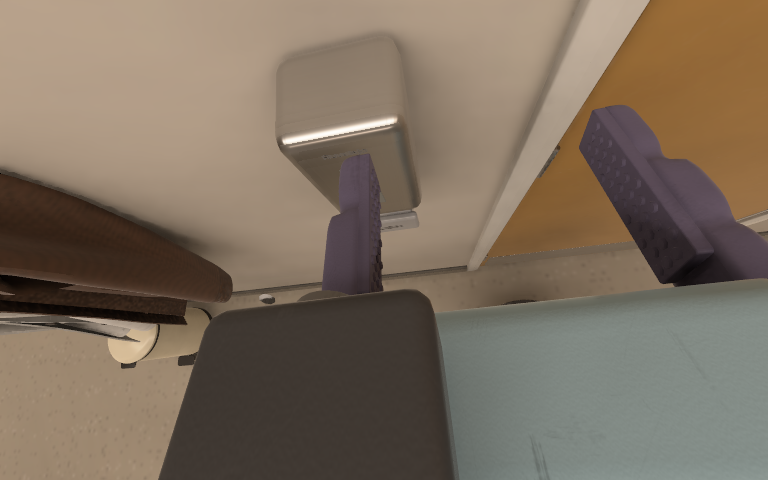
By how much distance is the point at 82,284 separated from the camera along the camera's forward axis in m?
0.46

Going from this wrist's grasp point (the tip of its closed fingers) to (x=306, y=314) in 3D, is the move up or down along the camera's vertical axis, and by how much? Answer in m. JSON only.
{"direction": "down", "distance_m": 0.036}

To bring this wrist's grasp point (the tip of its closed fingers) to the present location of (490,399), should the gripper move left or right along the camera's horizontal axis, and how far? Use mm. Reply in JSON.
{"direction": "right", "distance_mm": 19}

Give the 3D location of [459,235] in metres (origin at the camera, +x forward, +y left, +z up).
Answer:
(0.896, -0.220, 0.013)

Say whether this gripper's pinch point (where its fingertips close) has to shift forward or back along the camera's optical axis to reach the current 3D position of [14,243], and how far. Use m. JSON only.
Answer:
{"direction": "forward", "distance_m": 0.282}

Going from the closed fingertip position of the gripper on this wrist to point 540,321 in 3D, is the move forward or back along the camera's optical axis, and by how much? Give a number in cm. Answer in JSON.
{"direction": "back", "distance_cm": 6.3}

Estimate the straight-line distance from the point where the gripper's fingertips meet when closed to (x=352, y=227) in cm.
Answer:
3.5

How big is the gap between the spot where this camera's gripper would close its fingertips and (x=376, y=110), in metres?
0.13

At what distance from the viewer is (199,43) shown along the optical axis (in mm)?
251

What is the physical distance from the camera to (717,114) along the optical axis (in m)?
0.41

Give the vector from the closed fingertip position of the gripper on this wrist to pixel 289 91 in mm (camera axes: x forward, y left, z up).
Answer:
(133, 74, 93)

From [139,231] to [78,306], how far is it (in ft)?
0.53

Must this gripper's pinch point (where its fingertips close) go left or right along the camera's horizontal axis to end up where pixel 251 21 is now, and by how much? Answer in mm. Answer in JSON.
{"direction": "left", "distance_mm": 99}

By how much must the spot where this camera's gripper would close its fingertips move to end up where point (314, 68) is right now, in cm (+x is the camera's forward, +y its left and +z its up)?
(13.4, 5.4, 11.3)

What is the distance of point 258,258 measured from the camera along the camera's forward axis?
37.84 inches

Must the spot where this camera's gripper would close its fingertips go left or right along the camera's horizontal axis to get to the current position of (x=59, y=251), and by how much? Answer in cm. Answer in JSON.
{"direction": "left", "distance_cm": 46.2}

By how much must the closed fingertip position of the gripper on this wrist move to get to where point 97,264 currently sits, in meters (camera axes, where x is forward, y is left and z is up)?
(0.359, 0.440, -0.065)

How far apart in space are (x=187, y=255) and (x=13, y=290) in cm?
27.0

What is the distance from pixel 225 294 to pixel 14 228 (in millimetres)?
389

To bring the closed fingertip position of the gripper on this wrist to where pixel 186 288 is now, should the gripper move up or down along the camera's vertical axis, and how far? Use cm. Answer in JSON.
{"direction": "down", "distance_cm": 12.7}
